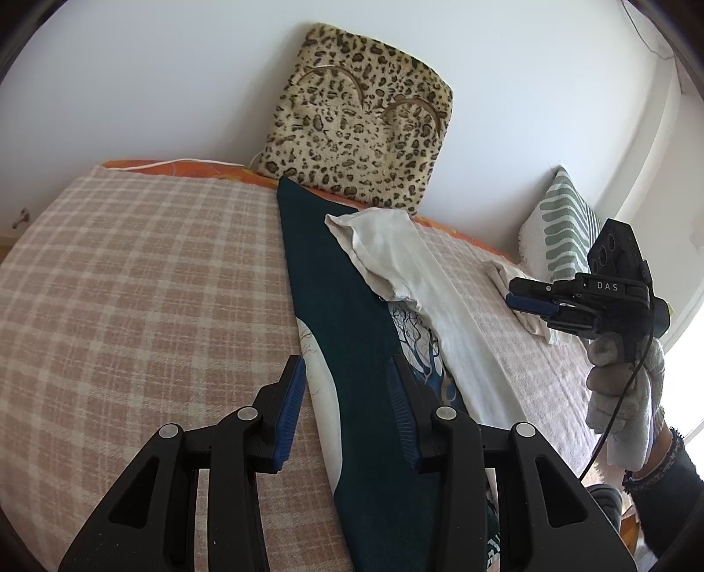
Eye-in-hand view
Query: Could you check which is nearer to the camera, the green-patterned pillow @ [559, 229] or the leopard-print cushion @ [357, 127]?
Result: leopard-print cushion
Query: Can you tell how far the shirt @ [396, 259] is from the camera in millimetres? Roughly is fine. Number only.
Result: 407
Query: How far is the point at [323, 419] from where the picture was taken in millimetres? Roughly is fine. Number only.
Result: 184
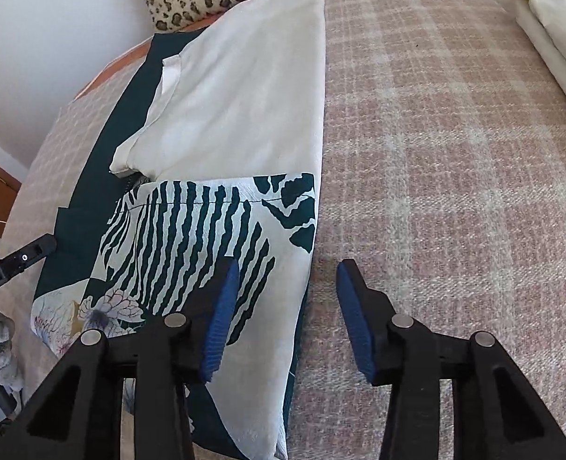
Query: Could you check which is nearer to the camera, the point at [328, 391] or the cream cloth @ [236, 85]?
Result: point at [328, 391]
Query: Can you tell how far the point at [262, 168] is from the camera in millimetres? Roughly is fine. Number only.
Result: 162
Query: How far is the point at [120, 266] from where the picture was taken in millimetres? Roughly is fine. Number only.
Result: 162
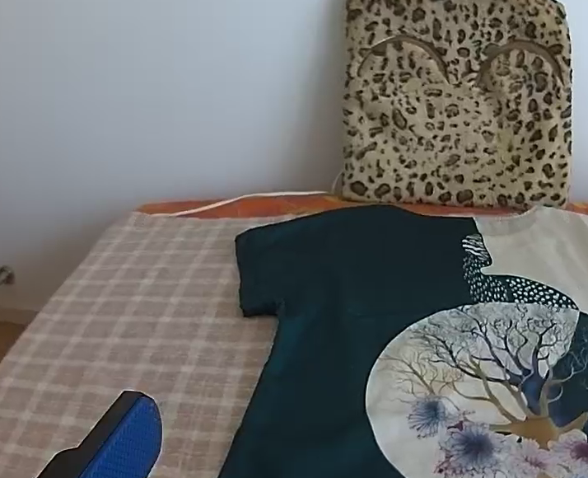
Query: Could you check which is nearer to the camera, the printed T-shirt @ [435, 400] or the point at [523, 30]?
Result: printed T-shirt @ [435, 400]
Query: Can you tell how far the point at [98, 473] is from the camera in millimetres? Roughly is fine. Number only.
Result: 84
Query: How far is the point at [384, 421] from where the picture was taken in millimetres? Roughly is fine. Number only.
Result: 372
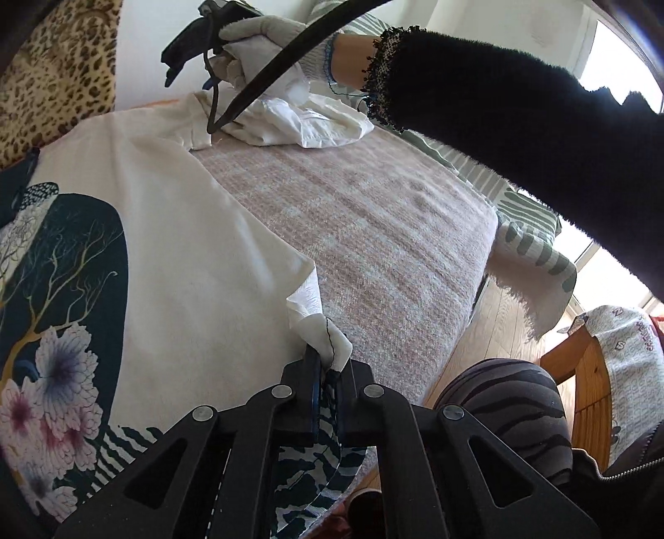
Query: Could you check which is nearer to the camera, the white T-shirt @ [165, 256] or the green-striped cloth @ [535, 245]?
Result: white T-shirt
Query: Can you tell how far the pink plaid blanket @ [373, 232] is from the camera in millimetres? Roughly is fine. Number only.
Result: 215
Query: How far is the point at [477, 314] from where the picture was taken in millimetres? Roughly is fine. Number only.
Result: 779
